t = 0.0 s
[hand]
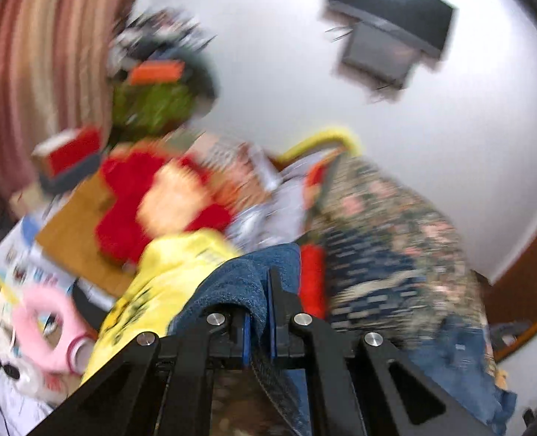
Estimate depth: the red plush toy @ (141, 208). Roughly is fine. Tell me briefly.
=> Depth: 13 inches.
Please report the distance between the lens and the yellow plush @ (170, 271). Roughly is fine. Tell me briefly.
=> Close to 12 inches.
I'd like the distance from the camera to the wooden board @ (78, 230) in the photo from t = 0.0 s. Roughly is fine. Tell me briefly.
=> The camera is 14 inches from the wooden board @ (78, 230) in the photo from t = 0.0 s.
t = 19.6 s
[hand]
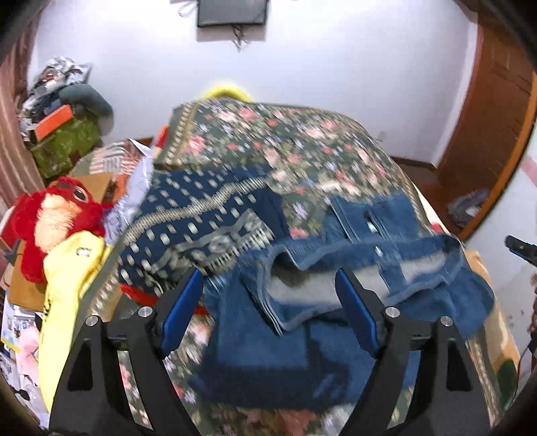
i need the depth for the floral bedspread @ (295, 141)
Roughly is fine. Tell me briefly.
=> 21 inches or so.
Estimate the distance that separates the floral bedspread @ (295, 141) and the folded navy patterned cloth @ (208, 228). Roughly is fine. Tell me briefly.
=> The distance is about 16 inches.
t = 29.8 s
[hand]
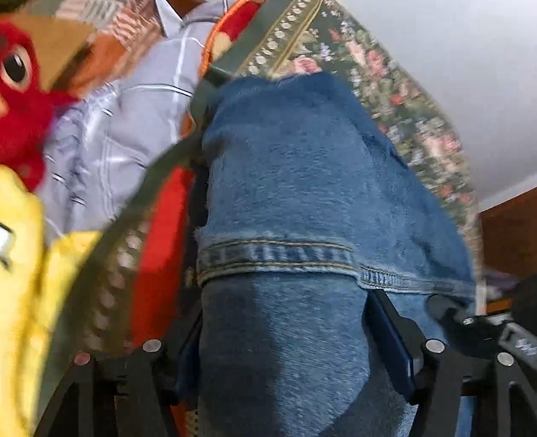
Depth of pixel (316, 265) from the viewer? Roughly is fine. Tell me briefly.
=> Roughly 4 inches.
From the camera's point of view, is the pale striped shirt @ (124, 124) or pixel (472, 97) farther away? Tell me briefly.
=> Pixel (472, 97), I'd say.
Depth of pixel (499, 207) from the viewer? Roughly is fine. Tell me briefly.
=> Its depth is about 60 inches.
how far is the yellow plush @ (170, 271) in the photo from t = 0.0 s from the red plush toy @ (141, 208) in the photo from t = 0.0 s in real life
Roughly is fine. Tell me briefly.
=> Around 5 inches.
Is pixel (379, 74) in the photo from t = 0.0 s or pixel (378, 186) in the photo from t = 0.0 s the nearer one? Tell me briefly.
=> Pixel (378, 186) in the photo from t = 0.0 s is the nearer one.
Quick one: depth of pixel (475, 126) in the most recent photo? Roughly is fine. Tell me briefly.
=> I'd estimate 45 inches.
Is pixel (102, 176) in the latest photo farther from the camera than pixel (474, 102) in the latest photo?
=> No
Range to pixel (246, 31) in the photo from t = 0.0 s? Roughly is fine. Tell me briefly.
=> Somewhere near 40 inches.
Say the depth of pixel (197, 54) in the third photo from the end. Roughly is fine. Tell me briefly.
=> Roughly 40 inches.
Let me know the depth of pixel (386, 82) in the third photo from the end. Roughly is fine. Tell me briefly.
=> 39 inches, roughly.
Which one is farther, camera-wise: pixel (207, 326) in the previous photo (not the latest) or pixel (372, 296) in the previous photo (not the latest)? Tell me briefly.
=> Pixel (207, 326) in the previous photo (not the latest), it's more distant.
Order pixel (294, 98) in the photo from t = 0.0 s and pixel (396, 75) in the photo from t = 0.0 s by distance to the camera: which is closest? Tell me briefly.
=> Pixel (396, 75) in the photo from t = 0.0 s is closer.
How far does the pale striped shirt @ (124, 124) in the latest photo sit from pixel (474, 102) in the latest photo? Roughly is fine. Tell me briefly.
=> It's about 63 inches.
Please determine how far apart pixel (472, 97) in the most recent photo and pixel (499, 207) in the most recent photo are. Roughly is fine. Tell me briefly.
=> 44 inches
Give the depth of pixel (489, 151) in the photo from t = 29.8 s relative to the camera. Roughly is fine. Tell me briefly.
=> I'd estimate 50 inches.
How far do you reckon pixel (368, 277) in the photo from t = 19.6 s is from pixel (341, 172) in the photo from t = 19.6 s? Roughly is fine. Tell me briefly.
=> 11 inches or so.
